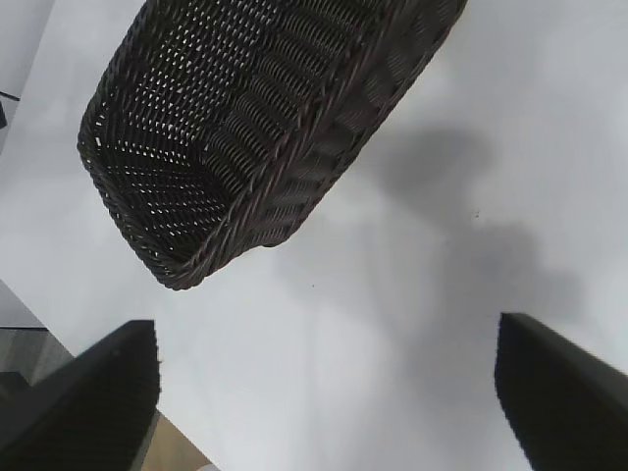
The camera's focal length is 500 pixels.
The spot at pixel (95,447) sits 9 cm from the camera.
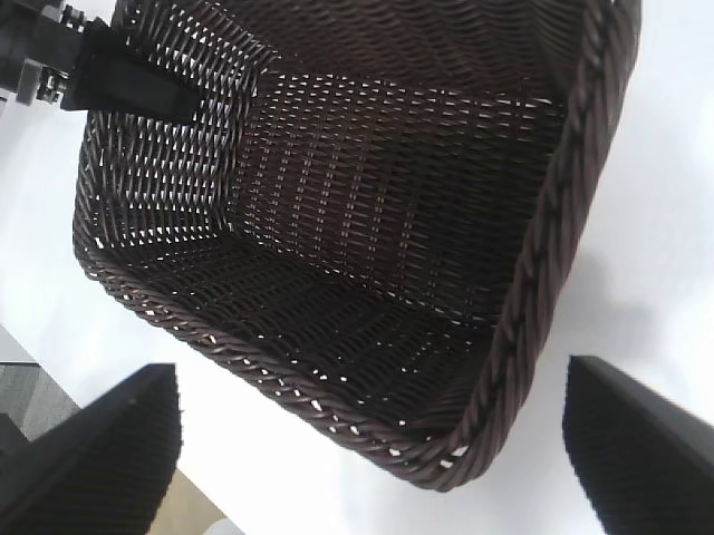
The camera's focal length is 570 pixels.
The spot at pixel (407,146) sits 34 cm from the camera.
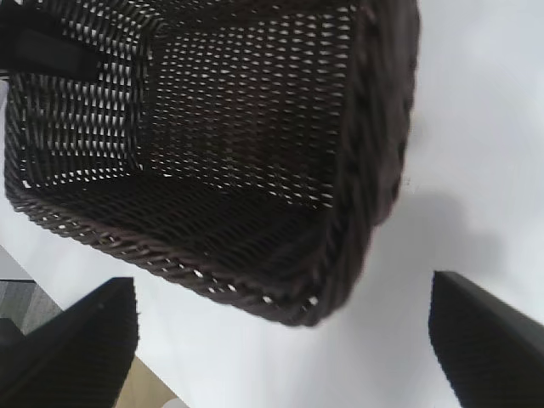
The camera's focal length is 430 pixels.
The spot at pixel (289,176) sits 34 cm from the camera.
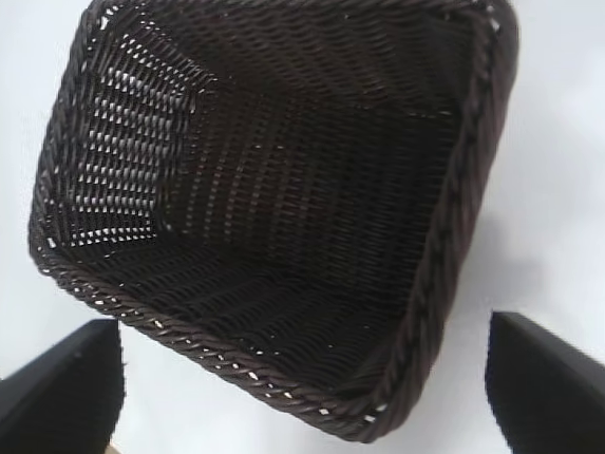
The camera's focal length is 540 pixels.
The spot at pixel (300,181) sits 36 cm from the camera.
